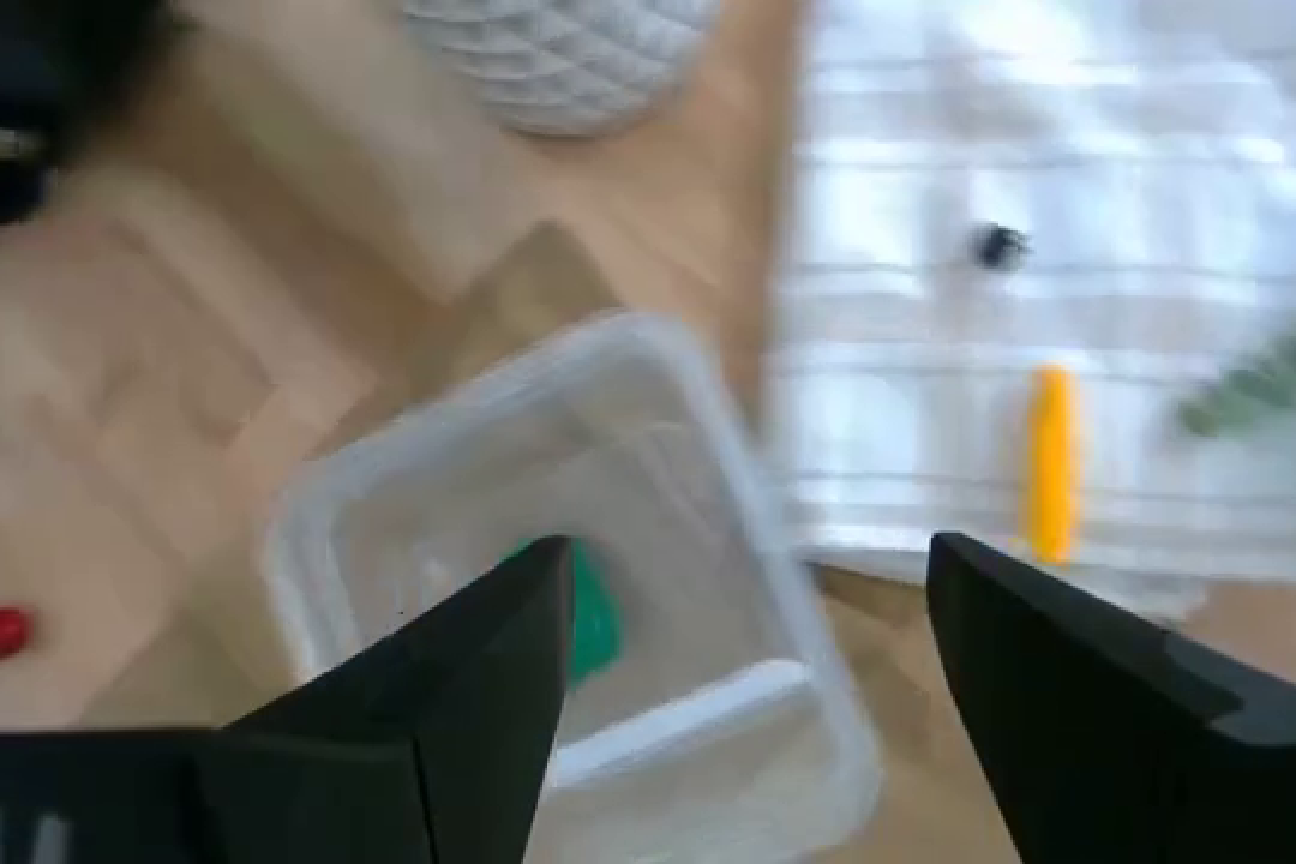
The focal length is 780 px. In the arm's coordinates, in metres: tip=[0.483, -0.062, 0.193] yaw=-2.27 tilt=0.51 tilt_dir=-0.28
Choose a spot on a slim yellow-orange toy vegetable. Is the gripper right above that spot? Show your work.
Slim yellow-orange toy vegetable: pixel (1052, 440)
Where the gripper would land: (826, 535)
Error right in the picture ≈ 0.075 m
Error up in the picture ≈ 0.032 m
Picture right, in the arm's axes = (cos(yaw), sin(yaw)) = (cos(-2.27), sin(-2.27)) = (-0.644, -0.765)
Picture up, in the arm's axes = (-sin(yaw), cos(yaw)) = (0.765, -0.644)
Move = error right × picture right + error up × picture up = 0.075 × (-0.644, -0.765) + 0.032 × (0.765, -0.644) = (-0.024, -0.078) m
Goal = tip + move = (0.483, -0.062) + (-0.024, -0.078) = (0.459, -0.140) m
Distance to move = √((-0.024)² + (-0.078)²) = 0.082 m
Lined up (within 0.02 m)? 0.082 ≥ 0.02, so no
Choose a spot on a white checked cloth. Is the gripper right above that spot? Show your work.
White checked cloth: pixel (1143, 130)
Where the gripper would land: (826, 535)
Error right in the picture ≈ 0.114 m
Error up in the picture ≈ 0.143 m
Picture right, in the arm's axes = (cos(yaw), sin(yaw)) = (cos(-2.27), sin(-2.27)) = (-0.644, -0.765)
Picture up, in the arm's axes = (-sin(yaw), cos(yaw)) = (0.765, -0.644)
Move = error right × picture right + error up × picture up = 0.114 × (-0.644, -0.765) + 0.143 × (0.765, -0.644) = (0.036, -0.179) m
Goal = tip + move = (0.483, -0.062) + (0.036, -0.179) = (0.519, -0.241) m
Distance to move = √(0.036² + (-0.179)²) = 0.183 m
Lined up (within 0.02 m)? 0.183 ≥ 0.02, so no
